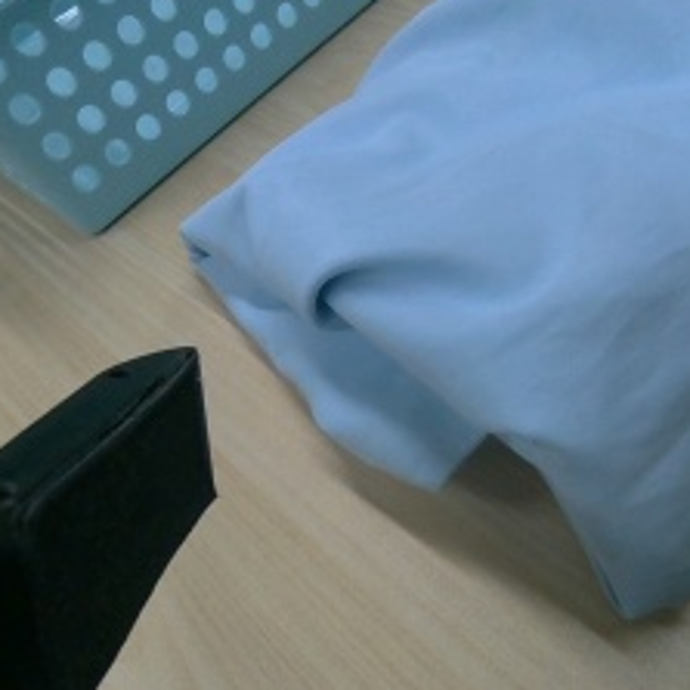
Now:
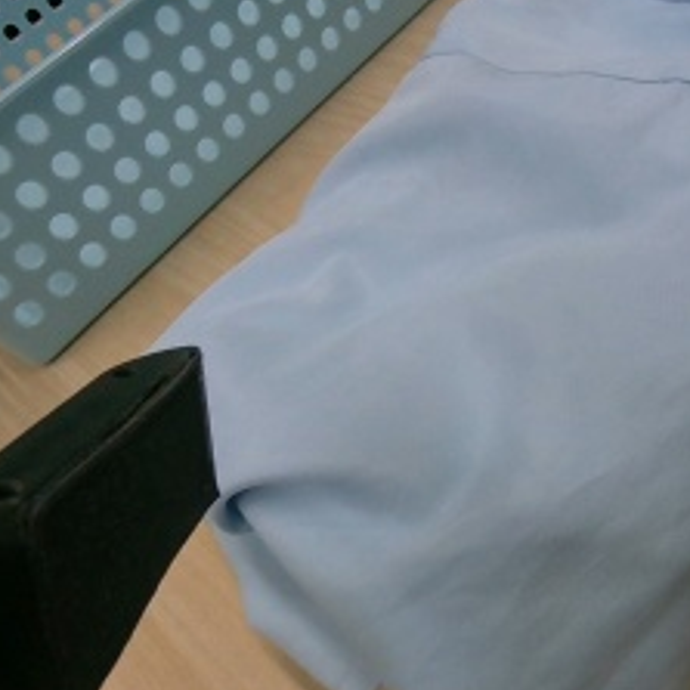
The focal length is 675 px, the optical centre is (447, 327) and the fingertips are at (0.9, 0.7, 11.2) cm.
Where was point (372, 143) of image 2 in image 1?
[436, 18]
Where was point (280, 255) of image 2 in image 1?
[342, 118]
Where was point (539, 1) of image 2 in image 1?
out of view
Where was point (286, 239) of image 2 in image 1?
[342, 110]
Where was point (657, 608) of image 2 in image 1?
out of view
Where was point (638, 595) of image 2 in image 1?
out of view
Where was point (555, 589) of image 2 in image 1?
[642, 342]
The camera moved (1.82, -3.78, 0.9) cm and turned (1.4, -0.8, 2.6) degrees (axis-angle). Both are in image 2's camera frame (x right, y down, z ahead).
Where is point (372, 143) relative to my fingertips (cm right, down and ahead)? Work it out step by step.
Match in image 1: (436, 18)
Lens distortion: small
Corrected for the turn = (436, 18) rotated by (-1.4, 0.8, -2.6) degrees = (432, 38)
Parallax in y = 38 − 143 = -105 px
Pixels from centre = 38 − 327 = -289 px
Depth = (focal length × move down − pixels from centre × move ahead) / parallax = (675 × (-3.78) − (-289) × 0.9) / (-105) = (-2551.5 − (-260.1)) / (-105) = -2291.4 / (-105) = 21.8 cm
Right of the camera = (x − centre x) × depth / focal length = (372 − 447) × 21.8 / 675 = -2.4 cm
Down from the camera = (y − centre y) × depth / focal length = (143 − 327) × 21.8 / 675 = -5.9 cm
From the fingertips = (right, down, depth) − fingertips = (-2.4, -5.9, 21.8) − (0.9, 0.7, 11.2) = (-3.3, -6.6, 10.6) cm
If I closed now, would that point be between the fingertips? no
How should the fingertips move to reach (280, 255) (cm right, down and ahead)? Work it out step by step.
Match in image 1: (342, 118)
Lens distortion: small
Corrected for the turn = (342, 118) rotated by (-1.4, 0.8, -2.6) degrees = (343, 141)
Parallax in y = 141 − 255 = -114 px
Pixels from centre = 141 − 327 = -186 px
Depth = (focal length × move down − pixels from centre × move ahead) / parallax = (675 × (-3.78) − (-186) × 0.9) / (-114) = (-2551.5 − (-167.4)) / (-114) = -2384.1 / (-114) = 20.9 cm
Right of the camera = (x − centre x) × depth / focal length = (280 − 447) × 20.9 / 675 = -5.2 cm
Down from the camera = (y − centre y) × depth / focal length = (255 − 327) × 20.9 / 675 = -2.2 cm
From the fingertips = (right, down, depth) − fingertips = (-5.2, -2.2, 20.9) − (0.9, 0.7, 11.2) = (-6.1, -2.9, 9.7) cm
If I closed now, would that point be between the fingertips? no
